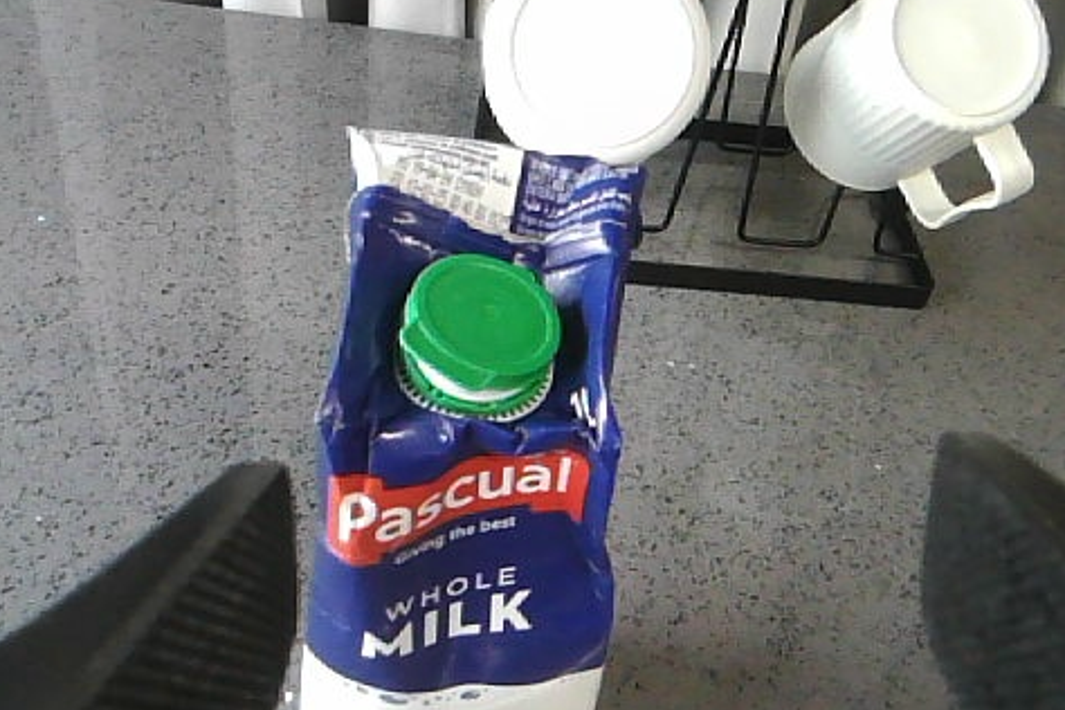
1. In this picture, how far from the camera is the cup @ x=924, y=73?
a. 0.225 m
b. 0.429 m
b
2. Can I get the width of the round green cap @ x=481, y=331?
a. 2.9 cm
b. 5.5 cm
a
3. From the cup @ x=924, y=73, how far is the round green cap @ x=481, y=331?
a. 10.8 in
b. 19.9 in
a
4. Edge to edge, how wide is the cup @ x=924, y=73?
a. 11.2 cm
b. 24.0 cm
a
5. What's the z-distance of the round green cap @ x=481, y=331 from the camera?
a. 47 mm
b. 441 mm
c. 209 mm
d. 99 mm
c
